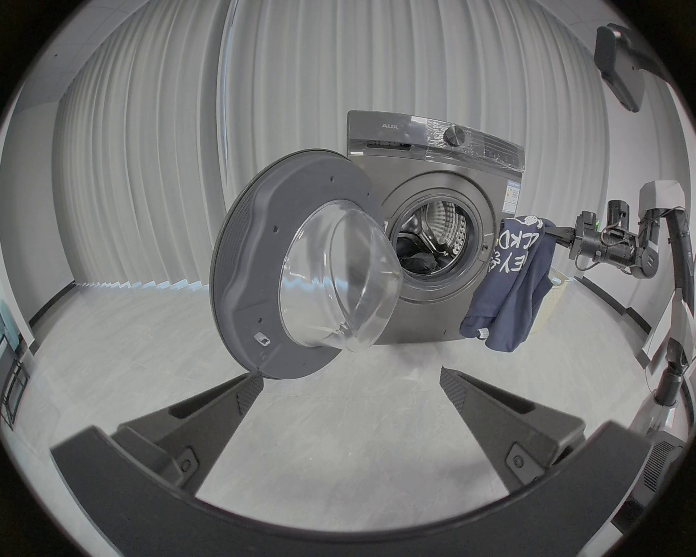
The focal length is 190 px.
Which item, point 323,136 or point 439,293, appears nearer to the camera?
point 439,293

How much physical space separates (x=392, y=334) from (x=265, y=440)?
0.602 m

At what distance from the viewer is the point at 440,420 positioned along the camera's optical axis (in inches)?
19.19

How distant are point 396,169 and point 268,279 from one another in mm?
444

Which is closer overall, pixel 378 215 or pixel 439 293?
pixel 378 215

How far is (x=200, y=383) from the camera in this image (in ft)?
1.880

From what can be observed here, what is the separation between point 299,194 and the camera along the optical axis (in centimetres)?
23.3

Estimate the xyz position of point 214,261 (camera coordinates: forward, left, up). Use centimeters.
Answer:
(18.6, 15.2, 1.9)

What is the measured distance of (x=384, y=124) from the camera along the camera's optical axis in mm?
402

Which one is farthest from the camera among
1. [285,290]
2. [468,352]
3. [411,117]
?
[468,352]

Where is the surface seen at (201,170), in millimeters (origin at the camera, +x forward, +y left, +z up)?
(810, 833, 608)

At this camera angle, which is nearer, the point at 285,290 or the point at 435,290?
the point at 285,290

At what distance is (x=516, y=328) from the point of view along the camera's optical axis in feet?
1.144

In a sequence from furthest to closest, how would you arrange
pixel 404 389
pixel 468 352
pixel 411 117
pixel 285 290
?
pixel 468 352 > pixel 404 389 > pixel 411 117 > pixel 285 290

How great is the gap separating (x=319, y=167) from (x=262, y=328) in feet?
0.793

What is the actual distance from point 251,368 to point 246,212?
0.220 meters

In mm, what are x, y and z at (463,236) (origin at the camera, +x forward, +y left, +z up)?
(630, -431, 153)

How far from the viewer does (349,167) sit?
301mm

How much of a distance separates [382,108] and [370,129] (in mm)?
605

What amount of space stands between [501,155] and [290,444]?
109.0 centimetres

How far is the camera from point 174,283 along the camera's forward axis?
1.161 m

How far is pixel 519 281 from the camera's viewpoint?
32.2 centimetres

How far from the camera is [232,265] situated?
20.1 cm
